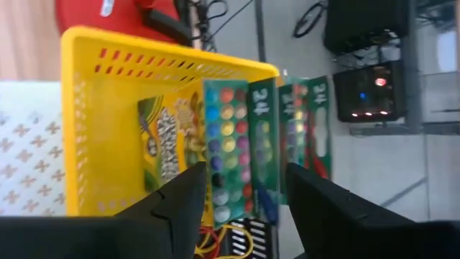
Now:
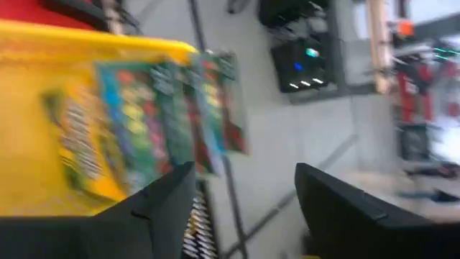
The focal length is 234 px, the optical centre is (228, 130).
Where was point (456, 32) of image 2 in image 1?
out of view
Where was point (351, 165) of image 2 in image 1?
[417, 214]
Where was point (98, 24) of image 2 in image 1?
[186, 42]
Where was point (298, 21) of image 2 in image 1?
[369, 48]
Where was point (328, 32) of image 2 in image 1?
[401, 61]
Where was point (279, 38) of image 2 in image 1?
[345, 65]
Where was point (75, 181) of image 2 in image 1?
[151, 185]
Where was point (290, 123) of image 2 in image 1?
[346, 155]
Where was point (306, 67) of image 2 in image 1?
[373, 97]
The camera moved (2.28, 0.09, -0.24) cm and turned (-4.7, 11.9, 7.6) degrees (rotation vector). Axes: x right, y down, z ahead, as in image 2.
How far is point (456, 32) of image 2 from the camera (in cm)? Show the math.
Match in image 1: out of view, so can't triangulate
Depth ≈ 228.9 cm
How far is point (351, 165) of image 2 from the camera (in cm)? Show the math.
Match in image 1: (417, 214)
Lens distortion: small
With the camera's turn undone = (417, 214) rotated by (4.7, -11.9, -7.6) degrees = (351, 165)
Parallax in x = 351 - 351 = 0 px, too small to triangulate
Depth ≈ 371.0 cm
